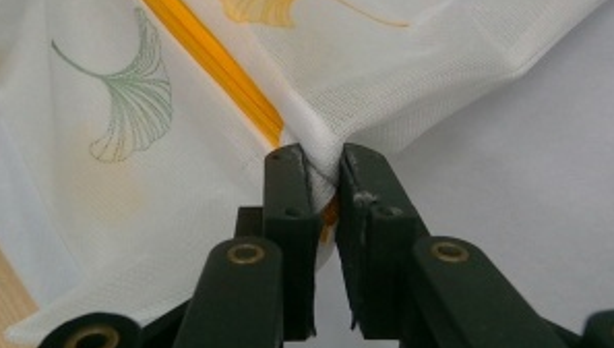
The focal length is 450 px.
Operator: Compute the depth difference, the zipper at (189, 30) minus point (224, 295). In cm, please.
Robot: Estimated 7.8cm.
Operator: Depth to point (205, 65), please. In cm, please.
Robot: It's about 14.4cm away.
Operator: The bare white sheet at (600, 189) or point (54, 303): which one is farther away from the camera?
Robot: The farther one is point (54, 303).
